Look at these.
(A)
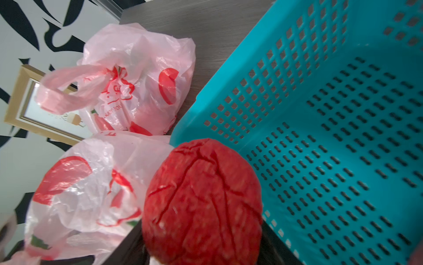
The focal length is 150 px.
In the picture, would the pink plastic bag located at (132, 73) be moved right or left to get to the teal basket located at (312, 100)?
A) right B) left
A

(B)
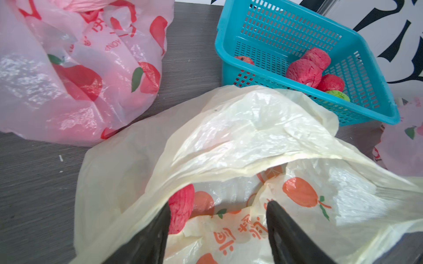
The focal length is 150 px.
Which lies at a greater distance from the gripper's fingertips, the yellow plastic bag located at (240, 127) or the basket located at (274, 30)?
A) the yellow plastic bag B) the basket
B

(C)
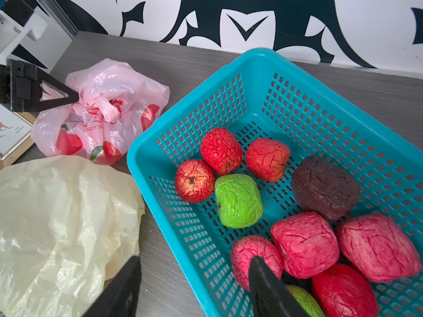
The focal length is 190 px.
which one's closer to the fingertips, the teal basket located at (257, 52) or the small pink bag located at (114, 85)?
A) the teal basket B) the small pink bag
A

